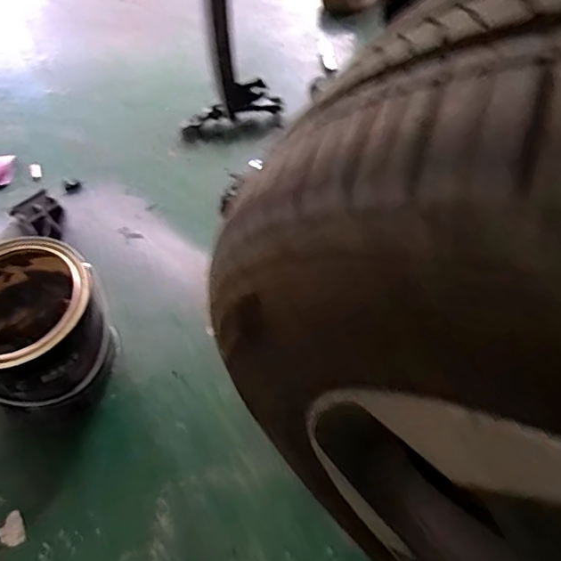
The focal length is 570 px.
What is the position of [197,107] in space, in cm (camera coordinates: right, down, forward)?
(-14.7, -30.6, 97.2)

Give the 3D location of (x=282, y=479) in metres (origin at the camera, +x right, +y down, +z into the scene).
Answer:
(0.001, 0.211, 0.658)

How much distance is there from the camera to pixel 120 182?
916 millimetres

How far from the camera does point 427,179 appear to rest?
14.1cm

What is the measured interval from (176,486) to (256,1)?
0.980 metres

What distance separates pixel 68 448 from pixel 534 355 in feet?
2.110

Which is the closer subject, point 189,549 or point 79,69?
point 189,549

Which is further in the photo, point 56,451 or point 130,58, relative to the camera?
point 130,58

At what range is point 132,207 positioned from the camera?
0.884 metres

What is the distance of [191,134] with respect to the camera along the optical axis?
96.0 centimetres

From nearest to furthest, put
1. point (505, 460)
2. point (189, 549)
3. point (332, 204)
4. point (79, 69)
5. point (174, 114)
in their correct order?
point (332, 204)
point (505, 460)
point (189, 549)
point (174, 114)
point (79, 69)

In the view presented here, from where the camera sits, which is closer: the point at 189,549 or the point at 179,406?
the point at 189,549

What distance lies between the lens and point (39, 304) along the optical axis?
29.72 inches

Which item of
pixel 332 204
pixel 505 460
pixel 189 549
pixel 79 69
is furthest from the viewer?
pixel 79 69

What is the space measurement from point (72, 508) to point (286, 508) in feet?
0.753

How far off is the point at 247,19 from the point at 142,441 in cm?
86.6

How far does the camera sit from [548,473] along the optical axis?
0.195m

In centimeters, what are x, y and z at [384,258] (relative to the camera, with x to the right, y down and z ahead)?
(2.8, -0.7, 16.0)

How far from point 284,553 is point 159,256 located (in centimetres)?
41.8

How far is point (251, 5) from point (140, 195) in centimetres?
54.5

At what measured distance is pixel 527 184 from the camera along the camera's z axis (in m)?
0.122

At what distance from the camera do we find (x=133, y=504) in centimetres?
64.8

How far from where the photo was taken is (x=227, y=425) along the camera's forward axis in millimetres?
706
